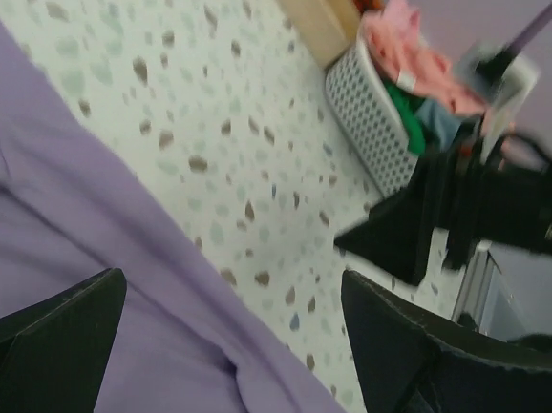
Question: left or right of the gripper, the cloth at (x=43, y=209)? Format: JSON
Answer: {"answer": "left"}

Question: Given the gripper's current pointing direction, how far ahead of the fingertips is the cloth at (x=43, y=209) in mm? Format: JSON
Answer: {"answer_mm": 97}

